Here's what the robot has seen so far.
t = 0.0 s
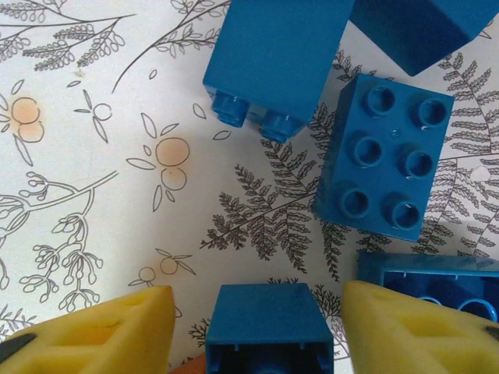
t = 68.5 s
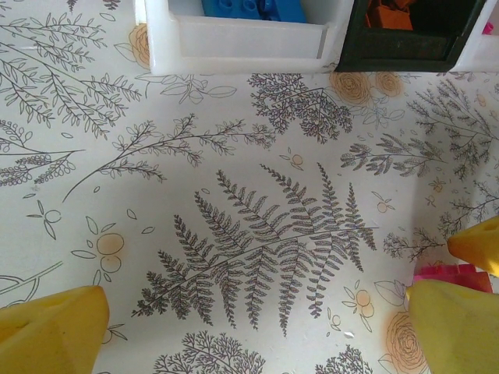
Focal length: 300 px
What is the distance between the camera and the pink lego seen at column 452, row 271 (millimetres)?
191

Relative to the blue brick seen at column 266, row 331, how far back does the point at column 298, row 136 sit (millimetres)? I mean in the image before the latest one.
37

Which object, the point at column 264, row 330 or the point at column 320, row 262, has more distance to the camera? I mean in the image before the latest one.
point at column 320, row 262

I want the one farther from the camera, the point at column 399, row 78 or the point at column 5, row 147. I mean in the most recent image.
point at column 399, row 78

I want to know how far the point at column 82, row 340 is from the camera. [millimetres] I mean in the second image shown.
83

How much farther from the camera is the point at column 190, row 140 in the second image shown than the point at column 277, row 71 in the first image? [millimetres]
104

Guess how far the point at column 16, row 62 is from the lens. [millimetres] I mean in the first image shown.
113

